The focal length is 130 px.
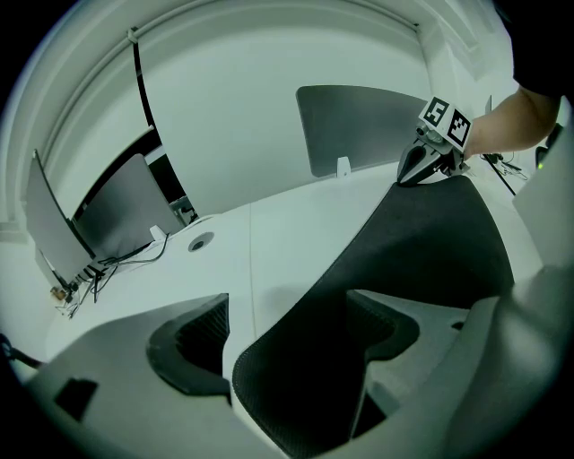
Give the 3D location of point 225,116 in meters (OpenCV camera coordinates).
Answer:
(-0.254, -0.449, 0.426)

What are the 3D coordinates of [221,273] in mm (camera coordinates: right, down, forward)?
(-100, 68, 185)

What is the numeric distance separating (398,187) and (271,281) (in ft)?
1.023

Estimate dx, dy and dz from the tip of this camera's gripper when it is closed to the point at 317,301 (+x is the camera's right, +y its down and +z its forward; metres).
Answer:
(0.020, 0.018, 0.011)

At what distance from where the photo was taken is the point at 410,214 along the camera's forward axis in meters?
0.172

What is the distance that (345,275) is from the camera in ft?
0.442

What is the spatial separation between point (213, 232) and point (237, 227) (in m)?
0.068

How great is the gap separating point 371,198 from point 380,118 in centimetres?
30.2

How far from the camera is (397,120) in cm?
30.8

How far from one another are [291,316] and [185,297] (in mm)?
164

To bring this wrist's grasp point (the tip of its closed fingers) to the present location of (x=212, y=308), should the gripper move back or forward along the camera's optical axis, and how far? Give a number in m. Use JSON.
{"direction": "back", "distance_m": 0.051}

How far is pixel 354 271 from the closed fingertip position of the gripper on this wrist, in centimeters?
6.9

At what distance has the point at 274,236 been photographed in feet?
0.754

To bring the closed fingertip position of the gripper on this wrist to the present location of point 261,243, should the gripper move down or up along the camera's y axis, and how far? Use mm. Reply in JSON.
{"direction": "up", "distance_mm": 28}

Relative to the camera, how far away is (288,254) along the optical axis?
188 mm

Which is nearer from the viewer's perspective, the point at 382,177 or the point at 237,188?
the point at 382,177

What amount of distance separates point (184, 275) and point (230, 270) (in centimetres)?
10.1

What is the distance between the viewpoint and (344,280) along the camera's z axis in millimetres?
131

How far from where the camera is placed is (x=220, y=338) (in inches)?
2.43

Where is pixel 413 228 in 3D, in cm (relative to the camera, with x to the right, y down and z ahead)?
(17.6, 0.0, 15.1)

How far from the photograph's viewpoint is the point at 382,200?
0.743 ft

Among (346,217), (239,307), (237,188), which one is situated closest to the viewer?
(239,307)

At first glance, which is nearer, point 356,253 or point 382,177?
point 356,253

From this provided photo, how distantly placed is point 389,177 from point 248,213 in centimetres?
38.7

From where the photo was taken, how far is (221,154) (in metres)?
0.500

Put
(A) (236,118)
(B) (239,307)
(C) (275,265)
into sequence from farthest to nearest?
(A) (236,118), (C) (275,265), (B) (239,307)

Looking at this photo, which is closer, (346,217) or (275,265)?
(275,265)
